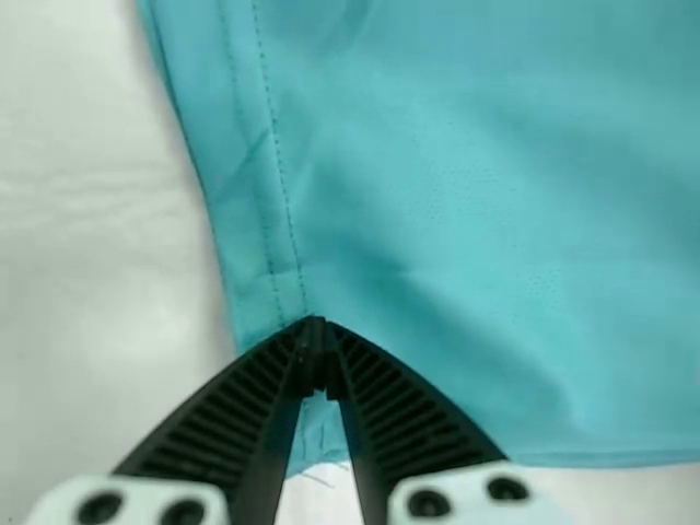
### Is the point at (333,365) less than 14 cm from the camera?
Yes

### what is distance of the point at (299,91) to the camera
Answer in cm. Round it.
Approx. 12 cm

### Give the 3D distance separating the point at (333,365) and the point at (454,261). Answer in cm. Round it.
Approx. 4 cm

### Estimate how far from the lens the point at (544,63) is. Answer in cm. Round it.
Approx. 11 cm

